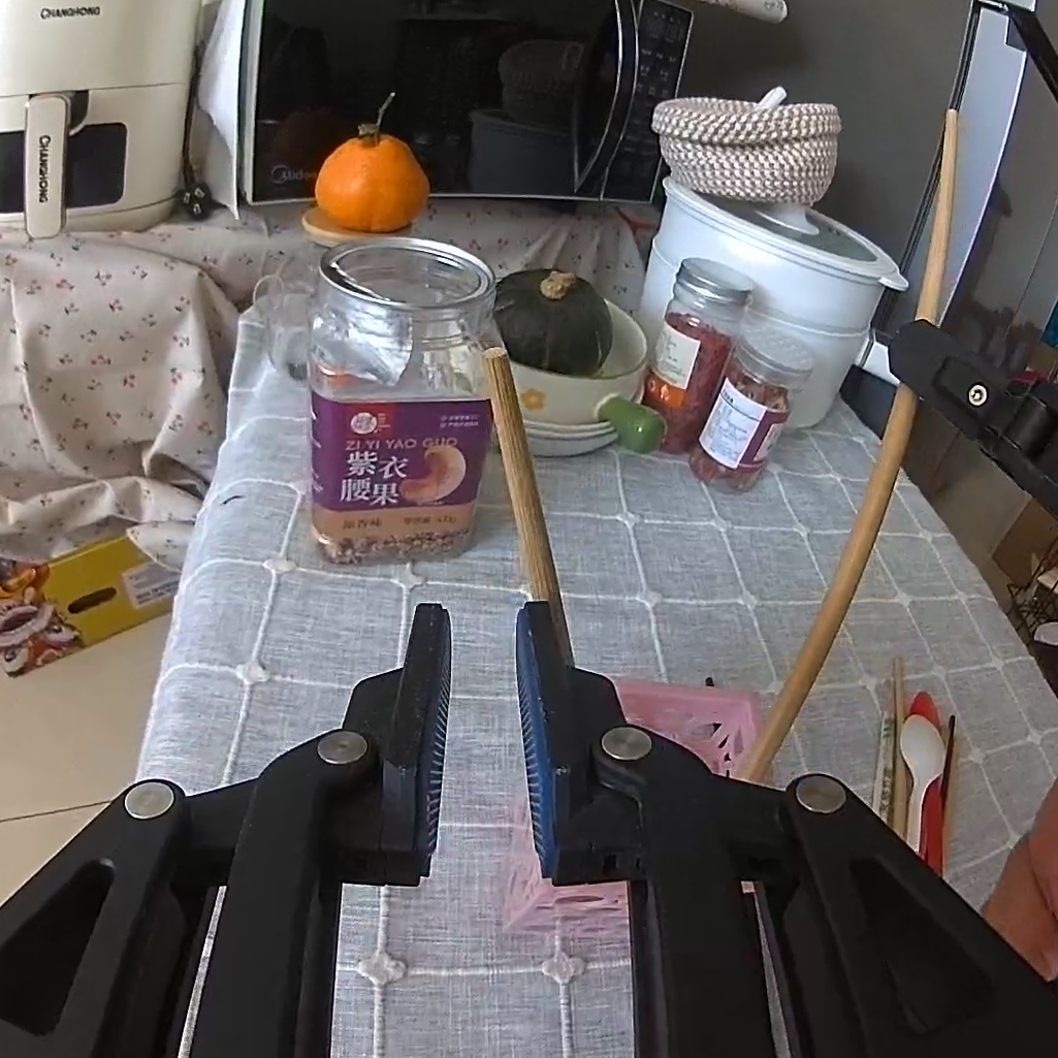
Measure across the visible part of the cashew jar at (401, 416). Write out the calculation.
Real size ~ 17.8 cm
Edge pixels: (395, 555), (409, 237)
Size in the image = sqrt((409 - 395)**2 + (555 - 237)**2) = 318 px
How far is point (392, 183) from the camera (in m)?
0.408
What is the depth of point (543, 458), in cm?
46.3
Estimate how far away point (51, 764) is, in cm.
47.8
